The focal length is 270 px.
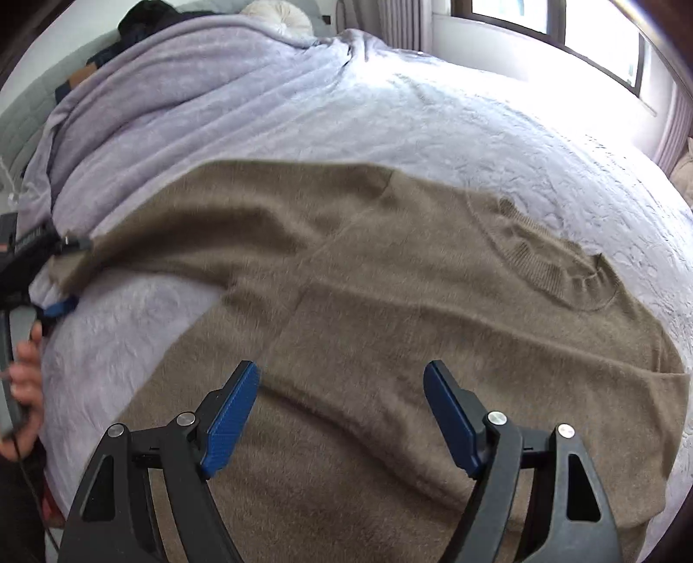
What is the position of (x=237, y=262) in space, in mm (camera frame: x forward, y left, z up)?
(189, 77, 26)

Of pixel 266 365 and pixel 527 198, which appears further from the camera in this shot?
pixel 527 198

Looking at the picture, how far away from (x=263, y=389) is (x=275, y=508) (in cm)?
6.8

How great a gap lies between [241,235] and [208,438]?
0.173 metres

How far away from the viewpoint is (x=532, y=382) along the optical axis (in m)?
0.128

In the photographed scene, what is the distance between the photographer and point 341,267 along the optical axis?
18.4 cm

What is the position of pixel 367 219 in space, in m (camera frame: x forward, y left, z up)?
(0.207, -0.022, 0.062)

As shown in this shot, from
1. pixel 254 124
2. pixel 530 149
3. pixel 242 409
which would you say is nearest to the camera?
pixel 242 409

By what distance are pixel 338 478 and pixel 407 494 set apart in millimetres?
36

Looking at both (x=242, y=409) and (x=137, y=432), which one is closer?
(x=137, y=432)

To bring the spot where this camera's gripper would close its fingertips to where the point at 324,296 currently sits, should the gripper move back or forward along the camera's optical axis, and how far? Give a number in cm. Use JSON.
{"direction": "forward", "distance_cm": 4.2}

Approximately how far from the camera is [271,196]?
218mm

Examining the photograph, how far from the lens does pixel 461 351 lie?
0.146 meters

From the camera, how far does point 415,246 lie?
19.0cm

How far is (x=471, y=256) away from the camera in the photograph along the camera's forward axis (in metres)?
0.183

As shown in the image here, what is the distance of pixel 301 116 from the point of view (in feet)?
1.298

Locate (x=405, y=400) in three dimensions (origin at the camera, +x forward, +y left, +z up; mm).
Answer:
(133, -35, -55)

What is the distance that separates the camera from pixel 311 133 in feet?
1.128

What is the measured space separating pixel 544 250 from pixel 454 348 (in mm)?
134

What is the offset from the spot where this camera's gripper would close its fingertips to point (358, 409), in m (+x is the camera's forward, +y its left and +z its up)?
(0.002, -0.009, -0.022)

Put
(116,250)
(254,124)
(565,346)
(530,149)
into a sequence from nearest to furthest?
(565,346)
(116,250)
(530,149)
(254,124)

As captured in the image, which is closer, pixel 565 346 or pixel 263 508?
pixel 263 508

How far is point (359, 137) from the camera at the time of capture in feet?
1.060

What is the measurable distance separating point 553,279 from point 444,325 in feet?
0.368

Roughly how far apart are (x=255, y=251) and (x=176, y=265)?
0.251 feet

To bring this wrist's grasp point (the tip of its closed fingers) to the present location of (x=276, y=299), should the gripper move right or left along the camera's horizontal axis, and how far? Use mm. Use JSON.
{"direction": "left", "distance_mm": 43}

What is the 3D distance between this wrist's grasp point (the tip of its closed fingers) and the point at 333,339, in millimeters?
29
